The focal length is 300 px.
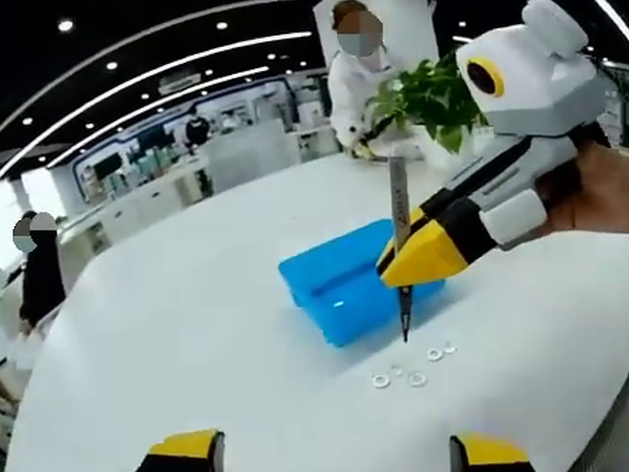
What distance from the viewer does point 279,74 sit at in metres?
5.047

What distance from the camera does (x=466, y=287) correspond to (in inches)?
12.41

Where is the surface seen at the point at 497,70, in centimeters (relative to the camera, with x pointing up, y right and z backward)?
(9.2, 9.0, -11.8)

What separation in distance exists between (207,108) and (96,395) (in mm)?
5638

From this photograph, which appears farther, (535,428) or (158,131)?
(158,131)

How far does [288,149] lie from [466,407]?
5.773ft

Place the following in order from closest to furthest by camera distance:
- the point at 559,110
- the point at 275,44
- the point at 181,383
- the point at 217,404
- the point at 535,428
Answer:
the point at 559,110 < the point at 535,428 < the point at 217,404 < the point at 181,383 < the point at 275,44

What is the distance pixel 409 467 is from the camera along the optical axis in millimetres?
156

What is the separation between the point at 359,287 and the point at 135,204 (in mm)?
2642

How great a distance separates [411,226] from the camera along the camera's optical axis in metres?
0.174

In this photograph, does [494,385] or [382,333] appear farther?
[382,333]

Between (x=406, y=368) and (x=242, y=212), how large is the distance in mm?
640

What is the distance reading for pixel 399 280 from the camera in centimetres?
16.4

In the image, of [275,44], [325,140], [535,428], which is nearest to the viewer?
[535,428]

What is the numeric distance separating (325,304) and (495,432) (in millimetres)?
233

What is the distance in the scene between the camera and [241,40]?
400.6 cm

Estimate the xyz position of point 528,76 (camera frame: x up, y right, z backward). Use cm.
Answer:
(8.4, 9.8, -10.3)

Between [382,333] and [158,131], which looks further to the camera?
[158,131]

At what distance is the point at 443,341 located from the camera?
254 millimetres

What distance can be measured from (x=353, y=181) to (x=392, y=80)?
318mm

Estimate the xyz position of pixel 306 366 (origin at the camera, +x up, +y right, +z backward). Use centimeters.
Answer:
(-12.6, -0.9, -27.2)

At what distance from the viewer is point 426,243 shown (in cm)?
14.7

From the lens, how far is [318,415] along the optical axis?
218 millimetres
